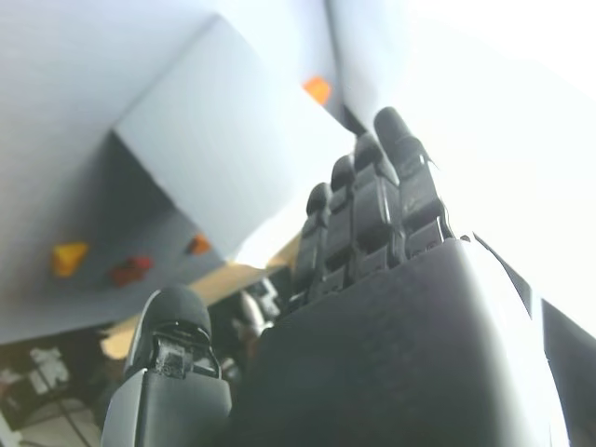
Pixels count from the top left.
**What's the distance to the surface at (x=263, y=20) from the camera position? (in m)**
~0.298 m.

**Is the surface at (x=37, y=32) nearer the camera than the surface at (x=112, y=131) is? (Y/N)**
Y.

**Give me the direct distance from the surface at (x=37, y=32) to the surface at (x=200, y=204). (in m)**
~0.145 m.

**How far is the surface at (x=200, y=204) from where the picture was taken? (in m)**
~0.248 m.

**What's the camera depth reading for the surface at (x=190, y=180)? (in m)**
~0.252 m.

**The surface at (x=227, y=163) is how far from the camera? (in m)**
~0.246 m.

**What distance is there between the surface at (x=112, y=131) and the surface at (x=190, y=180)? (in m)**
~0.099 m.

